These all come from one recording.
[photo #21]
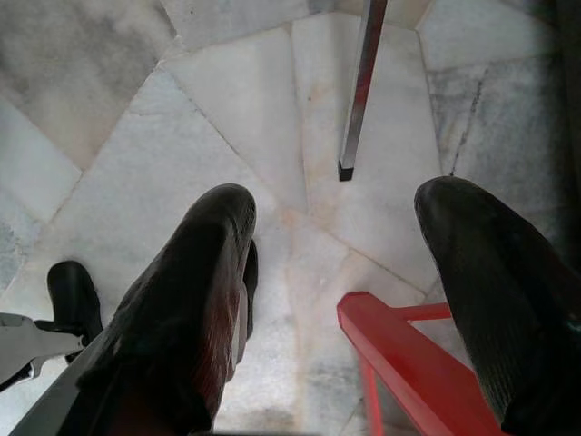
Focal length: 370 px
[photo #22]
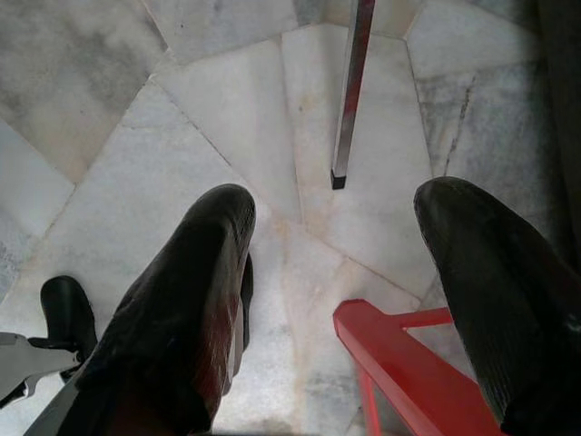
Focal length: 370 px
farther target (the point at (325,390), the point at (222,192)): The point at (325,390).
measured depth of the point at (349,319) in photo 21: 59.1 cm.
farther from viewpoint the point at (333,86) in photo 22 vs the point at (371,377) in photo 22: The point at (333,86) in photo 22.
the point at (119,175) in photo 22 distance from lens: 63.1 cm.
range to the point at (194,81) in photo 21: 63.6 cm.
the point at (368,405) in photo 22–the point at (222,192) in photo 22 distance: 53.1 cm.
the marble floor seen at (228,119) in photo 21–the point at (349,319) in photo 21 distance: 39.6 cm.
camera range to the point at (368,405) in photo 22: 52.3 cm.
